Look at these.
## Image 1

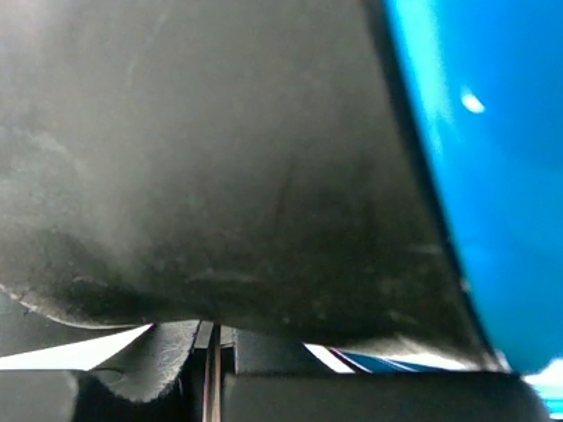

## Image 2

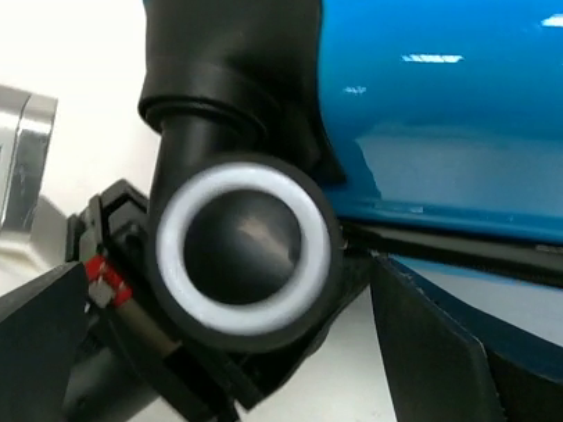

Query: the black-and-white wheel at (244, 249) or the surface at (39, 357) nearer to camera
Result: the surface at (39, 357)
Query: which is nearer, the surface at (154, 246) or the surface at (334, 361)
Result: the surface at (154, 246)
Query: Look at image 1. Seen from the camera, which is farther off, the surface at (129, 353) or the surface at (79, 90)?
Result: the surface at (129, 353)
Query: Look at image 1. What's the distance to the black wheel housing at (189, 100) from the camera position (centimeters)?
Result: roughly 5.2 cm
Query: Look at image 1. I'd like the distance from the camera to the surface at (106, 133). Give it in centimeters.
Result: roughly 5.7 cm
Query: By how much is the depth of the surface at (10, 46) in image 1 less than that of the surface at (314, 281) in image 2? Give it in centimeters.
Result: 8.9 cm
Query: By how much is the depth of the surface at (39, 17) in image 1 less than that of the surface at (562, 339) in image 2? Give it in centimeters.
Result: 25.3 cm
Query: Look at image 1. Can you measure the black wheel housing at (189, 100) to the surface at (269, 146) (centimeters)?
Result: roughly 0.9 cm
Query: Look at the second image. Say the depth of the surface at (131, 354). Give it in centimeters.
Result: roughly 19.0 cm
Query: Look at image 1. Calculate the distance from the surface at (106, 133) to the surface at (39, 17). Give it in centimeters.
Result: roughly 1.5 cm
